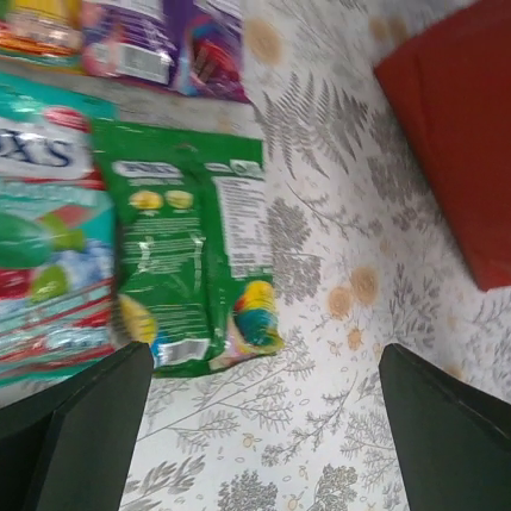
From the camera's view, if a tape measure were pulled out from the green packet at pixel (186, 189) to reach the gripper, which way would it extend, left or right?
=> Right.
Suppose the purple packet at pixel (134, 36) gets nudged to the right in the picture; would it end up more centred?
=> Yes.
